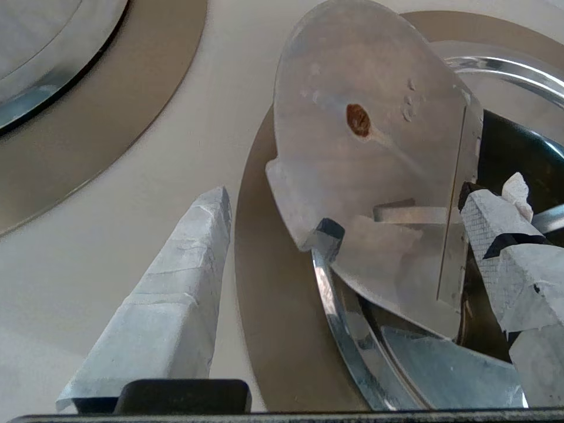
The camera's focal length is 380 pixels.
the spot at <386, 81>-the spot at <350, 267> closer to camera ... The spot at <350, 267>.
depth to the stainless lid at <371, 164> ... 149 mm.
nearest pick (the spot at <319, 194>, the spot at <179, 77>) ... The spot at <319, 194>.
the stainless lid at <371, 164>–the spot at <32, 19> distance ... 185 mm.
camera range to the spot at <32, 19> ... 202 mm.
relative depth the spot at <118, 144> wrt the spot at <325, 314> ... 28 mm.
straight-line distance the spot at <350, 267> to the spot at <179, 77> ... 138 mm.
